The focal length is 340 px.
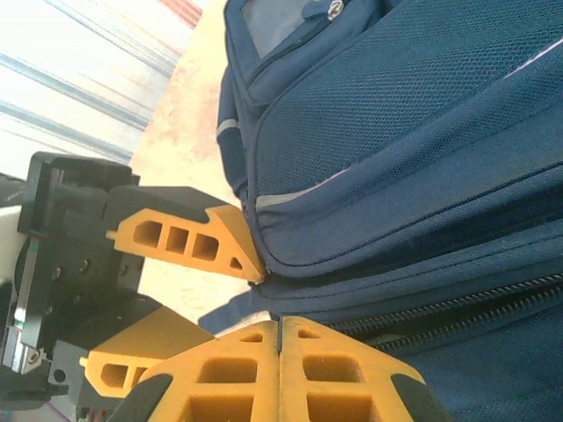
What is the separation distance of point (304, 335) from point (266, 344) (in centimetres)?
1.1

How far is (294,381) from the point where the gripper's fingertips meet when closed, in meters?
0.032

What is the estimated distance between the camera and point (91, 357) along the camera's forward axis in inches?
4.77

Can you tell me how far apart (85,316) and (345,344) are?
0.368ft

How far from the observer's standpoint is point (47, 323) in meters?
0.124

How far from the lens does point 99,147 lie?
1.978 ft

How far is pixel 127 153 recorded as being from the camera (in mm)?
632

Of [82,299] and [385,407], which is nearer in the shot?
[385,407]

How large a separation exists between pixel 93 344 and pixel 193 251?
0.050 meters

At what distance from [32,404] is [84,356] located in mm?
30

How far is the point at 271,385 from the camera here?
0.200 feet

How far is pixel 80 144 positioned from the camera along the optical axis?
58.4 cm

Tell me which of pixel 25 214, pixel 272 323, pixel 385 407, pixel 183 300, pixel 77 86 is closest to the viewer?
pixel 385 407

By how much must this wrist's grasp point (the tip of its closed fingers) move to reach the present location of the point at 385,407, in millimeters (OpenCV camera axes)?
(16, -4, -39)

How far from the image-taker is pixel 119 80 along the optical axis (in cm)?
57.1

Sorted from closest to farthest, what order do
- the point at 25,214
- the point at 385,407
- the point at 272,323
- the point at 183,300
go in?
the point at 385,407
the point at 272,323
the point at 25,214
the point at 183,300

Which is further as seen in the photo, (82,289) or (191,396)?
(82,289)

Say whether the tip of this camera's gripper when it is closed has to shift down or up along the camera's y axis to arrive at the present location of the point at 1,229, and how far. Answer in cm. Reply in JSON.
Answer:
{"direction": "up", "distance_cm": 2.9}

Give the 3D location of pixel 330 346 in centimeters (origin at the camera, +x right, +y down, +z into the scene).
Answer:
(1.0, 3.0, 7.4)

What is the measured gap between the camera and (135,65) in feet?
1.877

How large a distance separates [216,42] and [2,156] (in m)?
0.382

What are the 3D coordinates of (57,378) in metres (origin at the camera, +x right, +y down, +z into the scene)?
(-0.085, 0.063, 0.128)

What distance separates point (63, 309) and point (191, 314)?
26.4 cm

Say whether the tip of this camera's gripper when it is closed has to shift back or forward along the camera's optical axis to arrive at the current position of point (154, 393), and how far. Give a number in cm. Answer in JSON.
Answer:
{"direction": "back", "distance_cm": 3.6}

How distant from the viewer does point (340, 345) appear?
7.5 centimetres

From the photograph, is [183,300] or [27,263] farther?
[183,300]

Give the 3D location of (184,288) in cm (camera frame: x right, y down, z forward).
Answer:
(-11.6, 9.2, 40.3)
